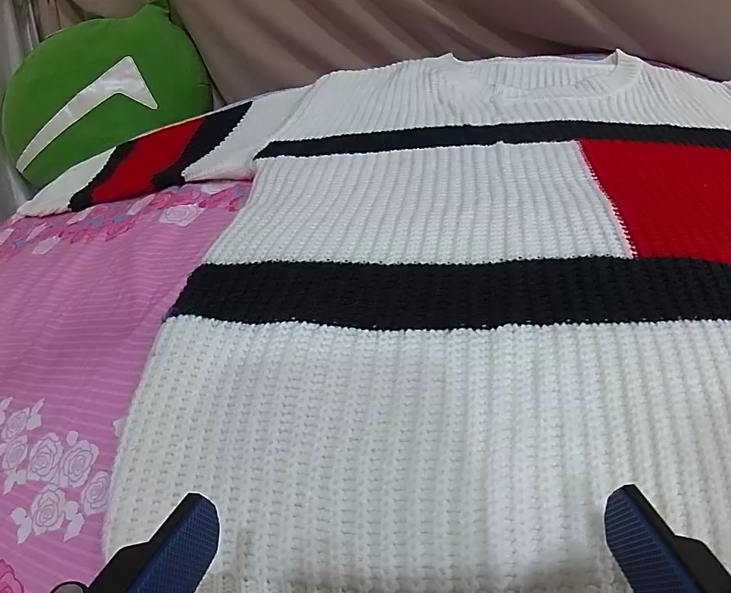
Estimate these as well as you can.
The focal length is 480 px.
Prompt: How much deeper does the surface at (269, 459) sit in the image than the surface at (290, 591), in cm? Digits only.
Response: 3.1

Prompt: Give me the direct distance from the surface at (290, 591) to the surface at (306, 83). I need it in cm. Digits only.
Response: 61.6

Prompt: Where along the depth axis is the surface at (631, 266), counting from the camera, in cm? Digits only.
Response: 17.2

Prompt: Estimate the real-world distance between the surface at (401, 129) and the surface at (631, 266). I need it in cm. Digits only.
Response: 21.6

Prompt: Range to the surface at (306, 83), in cm? Digits only.
Response: 59.6

Prompt: Give an estimate of the distance between the surface at (549, 520) and the surface at (359, 459). I need it in cm. Digits only.
Response: 5.7

Prompt: If I'm looking through this camera, how far away is the surface at (549, 520), in cm? Digits only.
Response: 10.5

Prompt: What is the depth value of the surface at (359, 459), in cm? Digits only.
Response: 13.1

